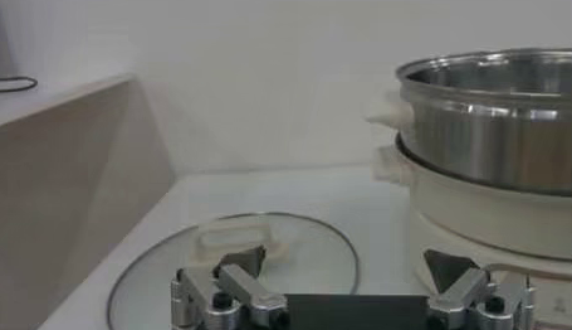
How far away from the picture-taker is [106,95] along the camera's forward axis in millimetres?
810

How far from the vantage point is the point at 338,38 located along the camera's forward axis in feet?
2.343

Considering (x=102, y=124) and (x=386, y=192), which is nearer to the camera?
(x=386, y=192)

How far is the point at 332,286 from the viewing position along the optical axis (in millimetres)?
466

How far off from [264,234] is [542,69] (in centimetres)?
41.5

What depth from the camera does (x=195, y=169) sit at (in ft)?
2.744

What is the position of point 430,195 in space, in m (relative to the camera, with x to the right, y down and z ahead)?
(0.136, 0.029, 0.377)

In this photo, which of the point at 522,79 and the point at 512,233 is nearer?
the point at 512,233

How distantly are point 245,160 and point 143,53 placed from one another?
0.267 m

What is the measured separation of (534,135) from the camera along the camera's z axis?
281 mm

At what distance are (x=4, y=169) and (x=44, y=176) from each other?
82 mm

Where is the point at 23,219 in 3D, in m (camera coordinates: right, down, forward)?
(-0.550, 0.114, 0.936)

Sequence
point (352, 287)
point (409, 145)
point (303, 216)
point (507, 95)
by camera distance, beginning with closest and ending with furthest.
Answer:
1. point (507, 95)
2. point (409, 145)
3. point (352, 287)
4. point (303, 216)

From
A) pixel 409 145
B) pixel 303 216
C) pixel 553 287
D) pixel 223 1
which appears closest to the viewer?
pixel 553 287

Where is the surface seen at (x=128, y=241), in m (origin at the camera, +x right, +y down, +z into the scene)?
(-0.222, 0.108, 0.620)

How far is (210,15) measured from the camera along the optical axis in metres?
0.734

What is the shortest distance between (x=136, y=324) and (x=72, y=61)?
54.8 cm

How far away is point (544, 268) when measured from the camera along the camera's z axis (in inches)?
12.48

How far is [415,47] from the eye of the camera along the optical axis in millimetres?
698

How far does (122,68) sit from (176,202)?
0.273 m

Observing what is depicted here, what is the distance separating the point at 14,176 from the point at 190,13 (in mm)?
506

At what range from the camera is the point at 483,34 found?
26.44 inches

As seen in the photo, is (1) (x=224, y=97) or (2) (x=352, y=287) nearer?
(2) (x=352, y=287)
